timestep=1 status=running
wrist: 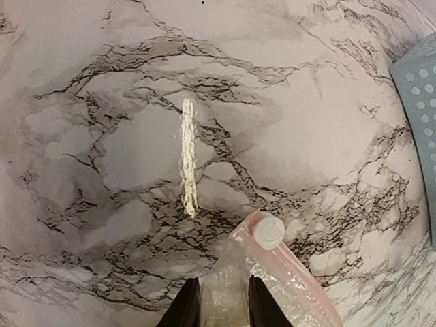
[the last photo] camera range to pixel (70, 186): 99 millimetres.
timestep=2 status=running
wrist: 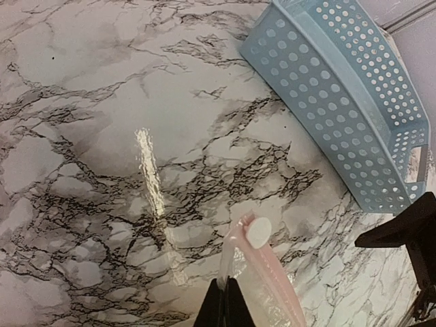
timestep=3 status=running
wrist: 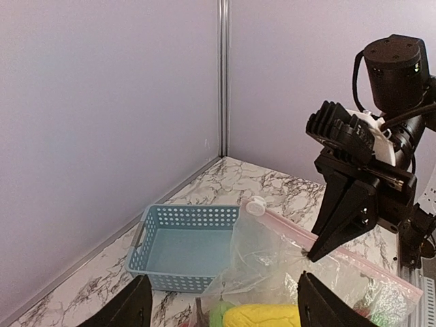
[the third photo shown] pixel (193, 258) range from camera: 519 millimetres.
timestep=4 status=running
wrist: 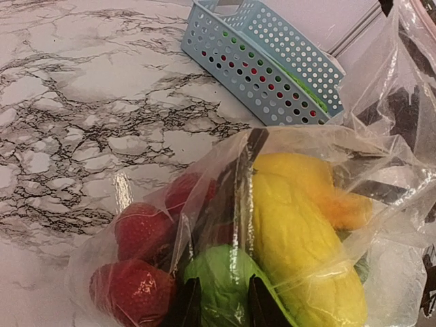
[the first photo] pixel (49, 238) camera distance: 95 millimetres.
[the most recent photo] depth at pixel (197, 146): 250 millimetres.
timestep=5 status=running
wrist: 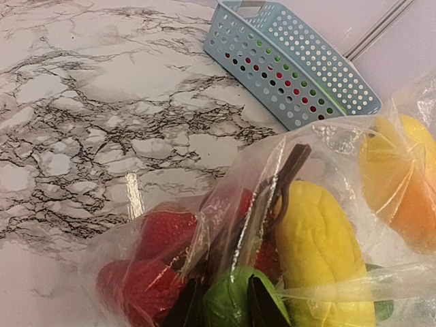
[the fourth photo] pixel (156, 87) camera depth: 262 millimetres.
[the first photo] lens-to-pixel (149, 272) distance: 112 millimetres.
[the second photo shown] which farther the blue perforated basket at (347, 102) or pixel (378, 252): Pixel (378, 252).
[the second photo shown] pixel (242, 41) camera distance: 236 millimetres.
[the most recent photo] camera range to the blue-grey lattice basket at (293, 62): 238 millimetres.
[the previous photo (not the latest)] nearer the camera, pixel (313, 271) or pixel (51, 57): Pixel (313, 271).
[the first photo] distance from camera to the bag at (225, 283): 119 millimetres.
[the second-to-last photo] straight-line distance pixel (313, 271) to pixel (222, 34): 275 millimetres.
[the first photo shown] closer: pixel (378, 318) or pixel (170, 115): Pixel (170, 115).
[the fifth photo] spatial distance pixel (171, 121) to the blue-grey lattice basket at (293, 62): 153 millimetres.
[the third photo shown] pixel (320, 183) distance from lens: 831 millimetres.
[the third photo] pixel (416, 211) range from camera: 445 millimetres.
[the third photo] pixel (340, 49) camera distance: 586 millimetres.
